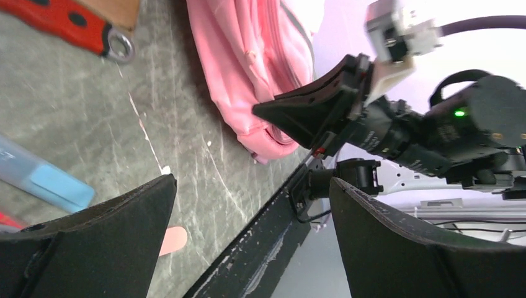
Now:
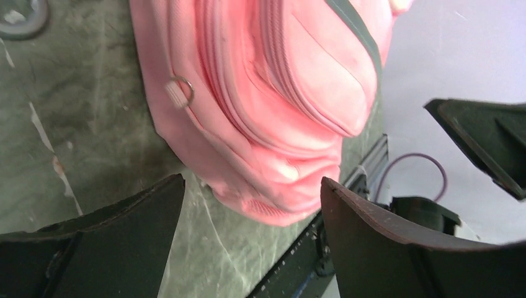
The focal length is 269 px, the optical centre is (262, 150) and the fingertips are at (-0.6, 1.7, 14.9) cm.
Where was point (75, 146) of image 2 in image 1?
[147, 115]
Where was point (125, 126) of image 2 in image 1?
[166, 107]
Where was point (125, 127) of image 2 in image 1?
[166, 107]
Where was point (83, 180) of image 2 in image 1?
[152, 133]
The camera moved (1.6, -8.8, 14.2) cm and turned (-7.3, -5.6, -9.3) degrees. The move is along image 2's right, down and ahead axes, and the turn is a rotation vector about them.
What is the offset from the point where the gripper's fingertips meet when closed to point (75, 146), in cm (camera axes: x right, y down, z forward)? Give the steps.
Same point in image 1: (147, 115)
Lens distortion: small
Corrected for the turn = (147, 115) rotated by (7.3, 5.6, 9.3) degrees = (184, 65)
Disparity in x = 184 - 75 = 109 px
Pixels from centre = 184 - 262 = -78 px
Depth = (focal length * move right - pixels from centre * move ahead) / disparity = (269 * 1.6 - (-78) * 14.2) / 109 = (430.4 - (-1107.6)) / 109 = 1538 / 109 = 14.1 cm
Right of the camera = (x - centre x) * depth / focal length = (75 - 262) * 14.1 / 269 = -9.8 cm
Down from the camera = (y - centre y) * depth / focal length = (146 - 150) * 14.1 / 269 = -0.2 cm
From the fingertips = (right, down, depth) - fingertips = (-9.8, -0.2, 14.1) - (-0.6, 1.7, 14.9) = (-9.2, -1.9, -0.8) cm
Between the fingers? no
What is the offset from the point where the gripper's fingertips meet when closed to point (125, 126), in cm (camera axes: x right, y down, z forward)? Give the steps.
Same point in image 1: (166, 107)
Lens distortion: small
Corrected for the turn = (166, 107) rotated by (7.3, 5.6, 9.3) degrees = (203, 60)
Disparity in x = 203 - 125 = 78 px
Pixels from centre = 203 - 262 = -59 px
Depth = (focal length * move right - pixels from centre * move ahead) / disparity = (269 * 1.6 - (-59) * 14.2) / 78 = (430.4 - (-837.8)) / 78 = 1268.2 / 78 = 16.3 cm
Right of the camera = (x - centre x) * depth / focal length = (125 - 262) * 16.3 / 269 = -8.3 cm
Down from the camera = (y - centre y) * depth / focal length = (126 - 150) * 16.3 / 269 = -1.5 cm
From the fingertips = (right, down, depth) - fingertips = (-8.3, -1.5, 16.3) - (-0.6, 1.7, 14.9) = (-7.7, -3.2, 1.4) cm
Between the fingers? no
